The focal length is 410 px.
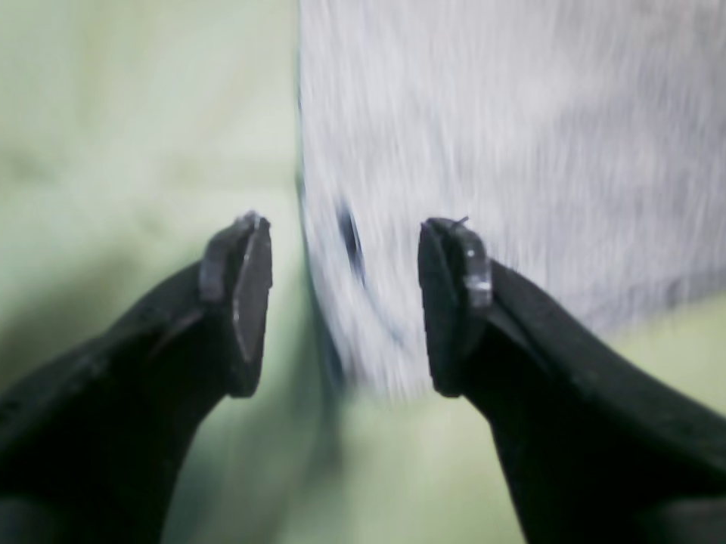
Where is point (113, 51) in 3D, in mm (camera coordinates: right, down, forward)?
(-108, -95, 173)

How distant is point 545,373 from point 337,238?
0.437 feet

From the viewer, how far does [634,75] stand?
0.284 meters

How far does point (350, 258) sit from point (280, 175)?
0.049m

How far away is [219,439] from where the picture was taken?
0.156 metres

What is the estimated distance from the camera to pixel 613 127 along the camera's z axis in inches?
10.44

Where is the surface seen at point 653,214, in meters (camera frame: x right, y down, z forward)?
(0.181, -0.035, 0.261)

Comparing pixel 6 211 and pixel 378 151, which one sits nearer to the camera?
pixel 6 211

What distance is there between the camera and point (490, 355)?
7.8 centimetres

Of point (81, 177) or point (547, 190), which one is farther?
point (547, 190)

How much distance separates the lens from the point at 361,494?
170 mm

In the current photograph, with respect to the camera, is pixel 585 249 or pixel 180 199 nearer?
pixel 180 199

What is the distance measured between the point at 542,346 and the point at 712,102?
0.359 m

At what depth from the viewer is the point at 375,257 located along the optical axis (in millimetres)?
193

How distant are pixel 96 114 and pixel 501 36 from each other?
0.735 ft

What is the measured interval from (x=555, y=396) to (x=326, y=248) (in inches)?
5.24

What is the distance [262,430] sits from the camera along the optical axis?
0.532 ft

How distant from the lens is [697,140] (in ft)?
0.955

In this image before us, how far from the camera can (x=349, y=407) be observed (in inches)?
6.92

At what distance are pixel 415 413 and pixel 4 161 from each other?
0.639 ft

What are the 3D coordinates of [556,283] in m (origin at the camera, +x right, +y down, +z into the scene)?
(0.105, 0.006, 0.226)
